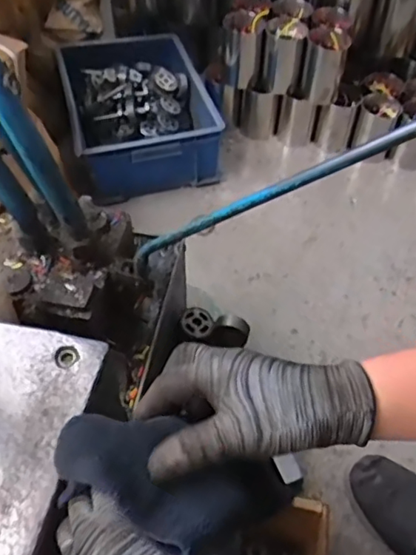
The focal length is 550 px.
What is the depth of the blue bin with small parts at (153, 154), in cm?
125.4
